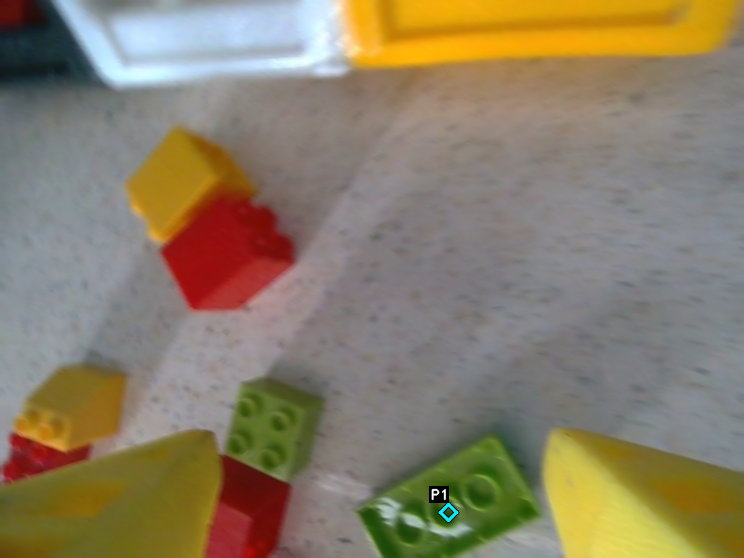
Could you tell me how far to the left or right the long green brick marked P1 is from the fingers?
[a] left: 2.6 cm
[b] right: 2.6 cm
[b] right: 2.6 cm
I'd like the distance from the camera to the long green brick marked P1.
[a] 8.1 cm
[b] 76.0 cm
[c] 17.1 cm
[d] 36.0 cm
[c] 17.1 cm
